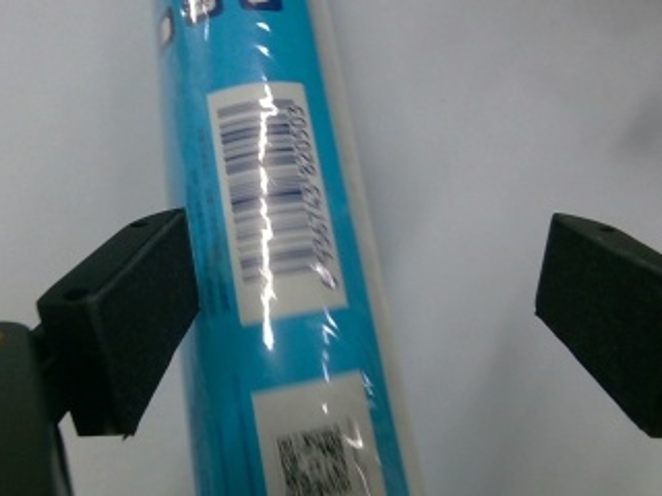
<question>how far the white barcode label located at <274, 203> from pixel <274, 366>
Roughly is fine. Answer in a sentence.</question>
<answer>They're about 4 centimetres apart.</answer>
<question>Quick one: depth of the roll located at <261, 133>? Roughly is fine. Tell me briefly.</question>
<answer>Close to 11 centimetres.</answer>
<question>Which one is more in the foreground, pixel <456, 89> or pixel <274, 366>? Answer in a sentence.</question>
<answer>Pixel <274, 366> is closer.</answer>
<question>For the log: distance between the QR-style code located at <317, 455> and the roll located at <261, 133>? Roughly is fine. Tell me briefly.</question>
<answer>Approximately 8 centimetres.</answer>
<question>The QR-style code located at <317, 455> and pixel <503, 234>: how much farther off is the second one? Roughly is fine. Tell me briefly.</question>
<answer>7 centimetres farther.</answer>
